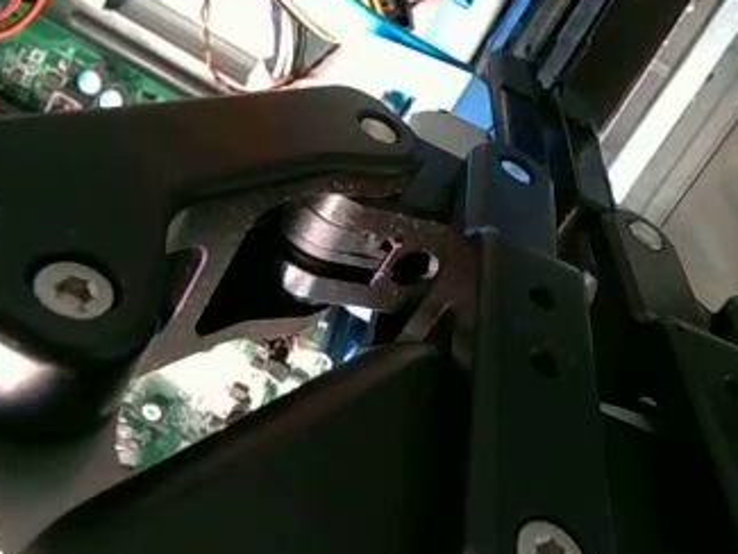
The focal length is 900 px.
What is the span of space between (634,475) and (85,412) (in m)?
0.051

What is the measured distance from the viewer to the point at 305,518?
7.1 centimetres

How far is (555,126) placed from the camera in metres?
0.143

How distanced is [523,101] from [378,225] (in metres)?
0.048

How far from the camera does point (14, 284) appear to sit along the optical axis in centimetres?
7.1

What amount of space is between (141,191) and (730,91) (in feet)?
0.880

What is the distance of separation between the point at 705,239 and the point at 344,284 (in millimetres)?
200

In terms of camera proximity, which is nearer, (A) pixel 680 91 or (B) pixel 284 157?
(B) pixel 284 157

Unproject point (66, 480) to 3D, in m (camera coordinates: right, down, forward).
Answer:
(-0.023, 0.016, 0.075)

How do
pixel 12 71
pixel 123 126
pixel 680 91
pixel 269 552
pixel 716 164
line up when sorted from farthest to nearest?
pixel 12 71 → pixel 716 164 → pixel 680 91 → pixel 123 126 → pixel 269 552

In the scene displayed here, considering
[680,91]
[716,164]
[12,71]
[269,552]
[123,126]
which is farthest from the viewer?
[12,71]

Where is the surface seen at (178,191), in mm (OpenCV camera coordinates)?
(-18, -8, 88)

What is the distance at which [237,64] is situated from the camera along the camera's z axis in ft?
1.056

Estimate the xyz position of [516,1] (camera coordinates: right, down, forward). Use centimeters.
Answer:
(2.8, -5.2, 16.2)

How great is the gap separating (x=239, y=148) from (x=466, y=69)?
0.067 metres

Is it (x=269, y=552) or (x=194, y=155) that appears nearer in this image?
(x=269, y=552)

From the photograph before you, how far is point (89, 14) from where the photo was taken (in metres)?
0.322

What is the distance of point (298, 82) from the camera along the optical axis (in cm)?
30.9

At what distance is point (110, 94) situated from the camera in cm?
31.8

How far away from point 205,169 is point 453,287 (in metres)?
0.029

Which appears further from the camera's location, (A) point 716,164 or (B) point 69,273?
(A) point 716,164

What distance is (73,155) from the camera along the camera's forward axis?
85 mm

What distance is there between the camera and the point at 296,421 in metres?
0.080
